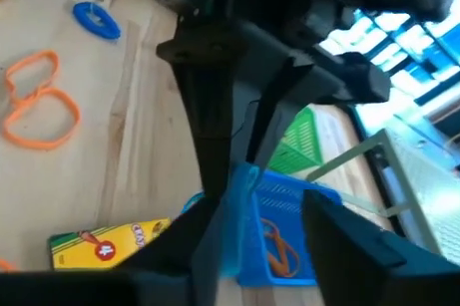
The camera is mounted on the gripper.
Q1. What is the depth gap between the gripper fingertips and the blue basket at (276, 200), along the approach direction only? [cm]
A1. Still 23.7 cm.

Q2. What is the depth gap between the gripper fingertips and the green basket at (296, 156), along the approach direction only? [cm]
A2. Still 29.4 cm.

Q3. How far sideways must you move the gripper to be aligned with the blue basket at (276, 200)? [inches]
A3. My estimate is 1.4 in to the right.

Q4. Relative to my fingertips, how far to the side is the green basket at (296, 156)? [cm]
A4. Just about 6.6 cm to the right.

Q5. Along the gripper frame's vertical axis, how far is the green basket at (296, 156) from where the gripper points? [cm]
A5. Move the gripper 10.7 cm down.

